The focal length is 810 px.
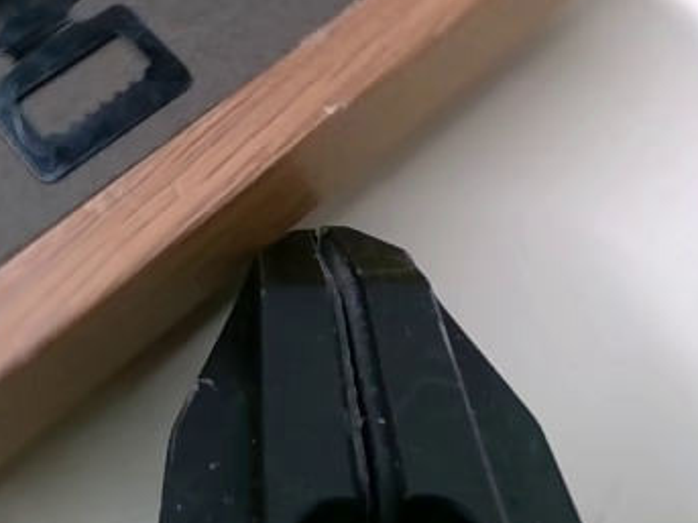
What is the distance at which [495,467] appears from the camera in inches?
2.51

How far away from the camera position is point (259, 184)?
0.270 feet

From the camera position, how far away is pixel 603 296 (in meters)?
0.112

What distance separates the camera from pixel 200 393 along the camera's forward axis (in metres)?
0.068

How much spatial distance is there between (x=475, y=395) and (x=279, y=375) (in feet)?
0.053

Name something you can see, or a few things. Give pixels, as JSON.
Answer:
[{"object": "black sawtooth hanger", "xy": [80, 84]}]

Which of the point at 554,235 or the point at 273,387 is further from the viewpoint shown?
the point at 554,235

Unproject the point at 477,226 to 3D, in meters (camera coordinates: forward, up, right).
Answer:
(0.113, 0.005, 0.017)

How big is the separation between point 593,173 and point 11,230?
80mm

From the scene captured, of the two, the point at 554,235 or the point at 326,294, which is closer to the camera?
the point at 326,294

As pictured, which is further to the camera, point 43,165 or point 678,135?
point 678,135

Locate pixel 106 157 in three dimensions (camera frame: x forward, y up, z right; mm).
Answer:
(83, 11, -26)

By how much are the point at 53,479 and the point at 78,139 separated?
0.042 m

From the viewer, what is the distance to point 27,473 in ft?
0.315

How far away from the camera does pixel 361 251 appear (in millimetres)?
82

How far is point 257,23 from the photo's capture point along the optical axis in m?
0.091

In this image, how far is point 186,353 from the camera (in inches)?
3.90

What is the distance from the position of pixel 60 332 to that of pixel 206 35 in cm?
3.9
